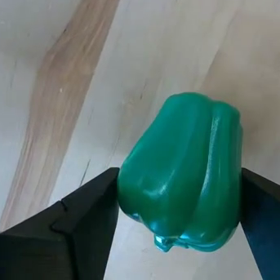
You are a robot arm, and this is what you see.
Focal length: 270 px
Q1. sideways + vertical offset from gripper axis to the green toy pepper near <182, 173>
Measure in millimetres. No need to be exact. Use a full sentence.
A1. You point straight at the green toy pepper near <182, 173> after moving 2 millimeters to the left and 12 millimeters up.

